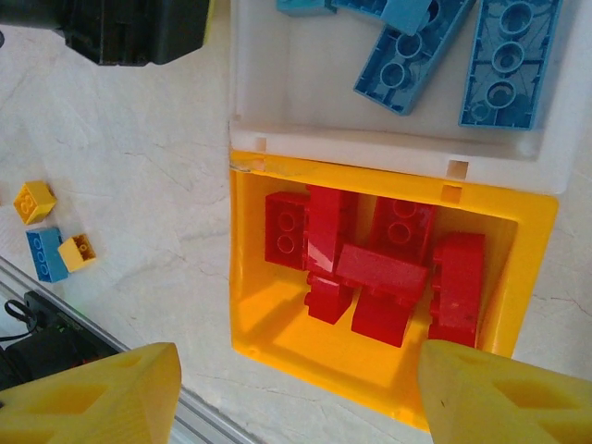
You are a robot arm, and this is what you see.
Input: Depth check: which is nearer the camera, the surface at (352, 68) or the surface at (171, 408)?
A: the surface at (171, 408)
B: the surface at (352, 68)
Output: A
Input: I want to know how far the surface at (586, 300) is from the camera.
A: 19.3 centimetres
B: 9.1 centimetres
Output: A
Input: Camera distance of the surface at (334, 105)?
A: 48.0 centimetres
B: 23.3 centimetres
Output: B
